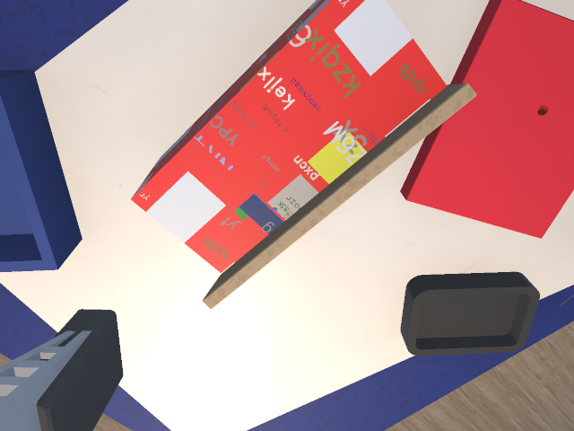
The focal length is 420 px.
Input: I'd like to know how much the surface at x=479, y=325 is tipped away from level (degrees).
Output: 0°
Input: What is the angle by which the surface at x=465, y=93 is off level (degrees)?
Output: 15°
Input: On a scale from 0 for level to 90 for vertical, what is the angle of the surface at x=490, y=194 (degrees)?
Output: 0°
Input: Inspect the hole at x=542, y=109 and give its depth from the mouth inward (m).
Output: 0.007 m
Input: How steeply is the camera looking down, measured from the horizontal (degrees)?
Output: 63°
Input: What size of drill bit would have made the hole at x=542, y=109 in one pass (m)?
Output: 0.006 m
